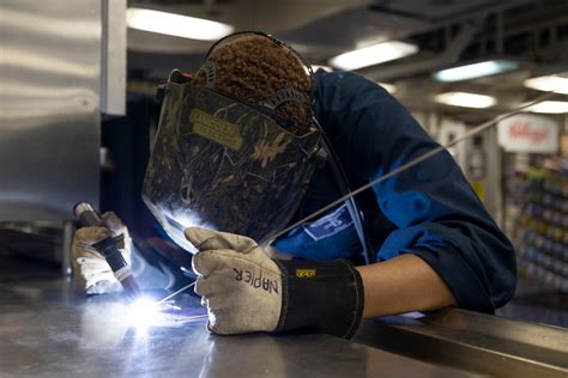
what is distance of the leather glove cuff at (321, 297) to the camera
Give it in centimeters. 116 cm
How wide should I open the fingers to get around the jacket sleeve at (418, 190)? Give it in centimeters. 18 cm
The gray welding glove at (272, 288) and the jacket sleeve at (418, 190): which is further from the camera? the jacket sleeve
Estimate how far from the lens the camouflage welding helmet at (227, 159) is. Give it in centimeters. 125 cm
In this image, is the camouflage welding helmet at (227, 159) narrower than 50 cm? yep
